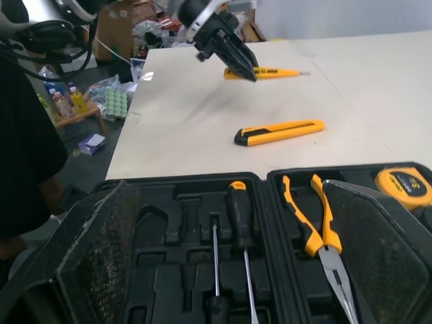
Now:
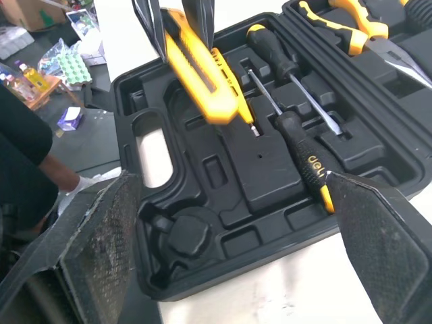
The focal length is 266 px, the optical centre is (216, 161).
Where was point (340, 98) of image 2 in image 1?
[273, 301]
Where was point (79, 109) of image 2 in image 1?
[103, 138]
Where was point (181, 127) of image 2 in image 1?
[134, 256]
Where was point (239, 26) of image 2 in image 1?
[225, 176]
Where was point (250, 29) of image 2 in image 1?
[232, 184]
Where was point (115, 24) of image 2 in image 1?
[140, 114]
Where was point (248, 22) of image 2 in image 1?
[234, 176]
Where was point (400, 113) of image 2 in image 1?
out of view
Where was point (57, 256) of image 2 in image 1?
on the gripper
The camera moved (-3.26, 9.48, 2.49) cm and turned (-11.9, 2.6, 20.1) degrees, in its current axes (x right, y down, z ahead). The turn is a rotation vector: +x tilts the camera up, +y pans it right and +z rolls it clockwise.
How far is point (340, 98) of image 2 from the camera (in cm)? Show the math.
Same point in image 1: (273, 301)
Lens distortion: small
Corrected for the turn = (273, 301) rotated by (11.9, -2.6, -20.1) degrees = (289, 213)
Shift in y = 213 - 98 = 115 px
Pixels from centre = 213 - 161 = 52 px
Depth = (focal length × move down - pixels from centre × move ahead) / shift = (266 × 9.48 - 52 × 2.49) / 115 = (2521.68 - 129.48) / 115 = 2392.2 / 115 = 20.8 cm
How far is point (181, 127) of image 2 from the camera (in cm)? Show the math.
Same point in image 1: (134, 256)
Lens distortion: small
Corrected for the turn = (134, 256) rotated by (11.9, -2.6, -20.1) degrees = (153, 222)
Shift in y = 222 - 127 = 95 px
Pixels from centre = 222 - 161 = 61 px
Depth = (focal length × move down - pixels from centre × move ahead) / shift = (266 × 9.48 - 61 × 2.49) / 95 = (2521.68 - 151.89) / 95 = 2369.79 / 95 = 24.9 cm
